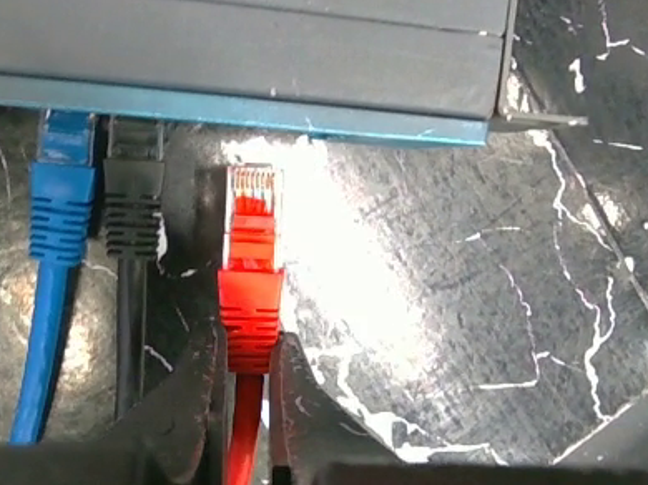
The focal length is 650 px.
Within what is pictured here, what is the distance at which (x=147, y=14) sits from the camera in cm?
11.1

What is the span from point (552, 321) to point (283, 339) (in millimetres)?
91

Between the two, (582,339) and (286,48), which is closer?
(286,48)

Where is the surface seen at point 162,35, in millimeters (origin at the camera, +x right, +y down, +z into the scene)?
(-28, -36, 112)

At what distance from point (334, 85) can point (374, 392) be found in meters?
0.090

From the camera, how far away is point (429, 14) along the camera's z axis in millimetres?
123

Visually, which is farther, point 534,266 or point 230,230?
point 534,266

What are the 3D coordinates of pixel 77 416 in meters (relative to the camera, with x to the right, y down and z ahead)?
(-0.063, 0.044, 0.158)

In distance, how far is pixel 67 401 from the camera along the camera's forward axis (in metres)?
0.157

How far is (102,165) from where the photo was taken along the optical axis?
0.140 meters

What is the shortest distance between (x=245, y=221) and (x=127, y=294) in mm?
34

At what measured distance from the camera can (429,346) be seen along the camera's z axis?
17.9cm

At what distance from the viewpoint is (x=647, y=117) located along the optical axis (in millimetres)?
186

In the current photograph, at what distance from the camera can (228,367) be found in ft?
0.413

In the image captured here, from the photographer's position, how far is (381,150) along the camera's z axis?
0.169m

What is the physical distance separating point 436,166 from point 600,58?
54mm

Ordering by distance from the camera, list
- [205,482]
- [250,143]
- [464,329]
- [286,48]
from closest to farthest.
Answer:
[205,482] < [286,48] < [250,143] < [464,329]

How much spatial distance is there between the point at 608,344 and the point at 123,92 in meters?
0.152

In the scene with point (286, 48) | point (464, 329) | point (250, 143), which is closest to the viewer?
point (286, 48)

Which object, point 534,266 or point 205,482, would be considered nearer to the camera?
point 205,482

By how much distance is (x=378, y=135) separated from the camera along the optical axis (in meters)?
0.124

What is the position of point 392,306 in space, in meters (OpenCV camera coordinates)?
(0.018, 0.017, 0.175)

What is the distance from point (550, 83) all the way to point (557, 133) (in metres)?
0.013
